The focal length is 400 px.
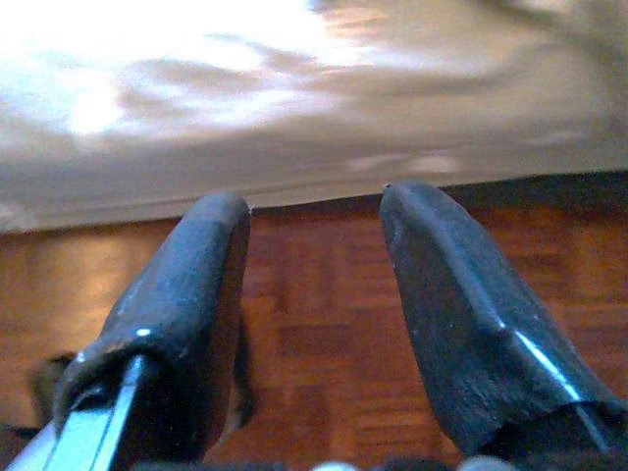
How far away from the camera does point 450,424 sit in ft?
0.212

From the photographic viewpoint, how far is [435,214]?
0.074 m

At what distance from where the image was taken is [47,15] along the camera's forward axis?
259mm

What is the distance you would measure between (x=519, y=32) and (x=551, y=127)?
10.2cm

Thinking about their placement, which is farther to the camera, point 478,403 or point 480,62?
point 480,62

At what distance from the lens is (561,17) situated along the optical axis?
0.834 ft

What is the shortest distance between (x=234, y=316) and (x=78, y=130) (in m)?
0.272

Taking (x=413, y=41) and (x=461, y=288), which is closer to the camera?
(x=461, y=288)

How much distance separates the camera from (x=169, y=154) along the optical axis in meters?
0.300

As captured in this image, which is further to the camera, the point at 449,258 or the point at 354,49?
the point at 354,49

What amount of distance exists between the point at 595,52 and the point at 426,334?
0.292 m

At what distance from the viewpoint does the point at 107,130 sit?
0.923 feet

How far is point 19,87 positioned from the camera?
266 millimetres

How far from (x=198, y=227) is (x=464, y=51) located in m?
0.268

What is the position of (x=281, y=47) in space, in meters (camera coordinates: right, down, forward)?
(-0.021, -0.123, 0.263)

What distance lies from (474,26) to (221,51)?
0.172 m

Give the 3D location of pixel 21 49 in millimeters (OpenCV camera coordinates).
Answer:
(-193, -120, 260)

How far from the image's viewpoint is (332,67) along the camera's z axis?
0.268m

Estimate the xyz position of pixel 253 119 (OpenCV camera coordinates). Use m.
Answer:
(-0.043, -0.080, 0.282)

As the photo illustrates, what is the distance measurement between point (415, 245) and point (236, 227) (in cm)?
3.5

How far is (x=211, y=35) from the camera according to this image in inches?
10.28
